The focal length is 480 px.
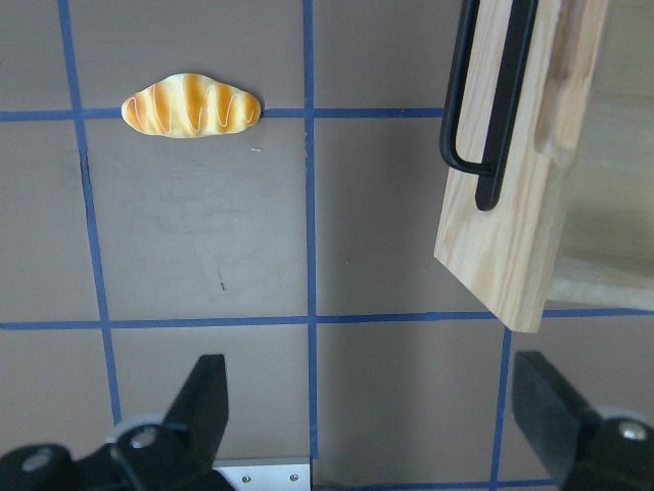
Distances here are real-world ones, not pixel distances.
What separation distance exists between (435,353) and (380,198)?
196 mm

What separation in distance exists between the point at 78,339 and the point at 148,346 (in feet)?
0.252

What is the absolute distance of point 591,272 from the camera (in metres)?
0.287

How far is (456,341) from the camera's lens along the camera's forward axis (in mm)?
557

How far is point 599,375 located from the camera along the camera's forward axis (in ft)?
1.904

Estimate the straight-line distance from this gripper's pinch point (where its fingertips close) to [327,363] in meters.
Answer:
0.409

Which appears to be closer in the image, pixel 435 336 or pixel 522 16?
pixel 522 16

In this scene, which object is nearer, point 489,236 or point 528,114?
point 528,114

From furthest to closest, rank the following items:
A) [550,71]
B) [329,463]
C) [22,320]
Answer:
[329,463] > [22,320] > [550,71]

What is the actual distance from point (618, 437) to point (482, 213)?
0.197 meters

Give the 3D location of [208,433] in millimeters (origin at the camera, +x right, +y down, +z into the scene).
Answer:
(-32, 48, 122)

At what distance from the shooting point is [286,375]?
55.6 centimetres

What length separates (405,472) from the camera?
0.600 meters

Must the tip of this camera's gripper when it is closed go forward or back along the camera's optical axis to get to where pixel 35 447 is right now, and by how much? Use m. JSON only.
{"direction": "back", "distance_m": 0.066}

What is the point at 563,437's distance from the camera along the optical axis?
0.367 feet

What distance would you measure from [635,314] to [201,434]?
0.591 metres

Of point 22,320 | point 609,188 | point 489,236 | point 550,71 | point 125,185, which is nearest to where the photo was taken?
point 550,71

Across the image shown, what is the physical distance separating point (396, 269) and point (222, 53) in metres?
0.285

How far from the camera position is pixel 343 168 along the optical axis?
499 millimetres

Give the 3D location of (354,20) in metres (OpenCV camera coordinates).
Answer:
(0.018, -0.216, 0.463)

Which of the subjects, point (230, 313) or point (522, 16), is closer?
point (522, 16)

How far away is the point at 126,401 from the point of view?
0.553 metres

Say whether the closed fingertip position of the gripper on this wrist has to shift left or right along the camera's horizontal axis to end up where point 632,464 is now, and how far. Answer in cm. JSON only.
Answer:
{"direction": "right", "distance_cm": 4.3}

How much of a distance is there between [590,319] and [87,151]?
583mm

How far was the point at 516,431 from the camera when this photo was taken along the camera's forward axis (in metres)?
0.593

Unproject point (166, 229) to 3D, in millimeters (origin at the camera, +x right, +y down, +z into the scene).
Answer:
(-179, -15, 505)

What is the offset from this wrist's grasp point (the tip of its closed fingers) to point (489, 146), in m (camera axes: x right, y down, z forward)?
(0.076, -0.093, 0.110)
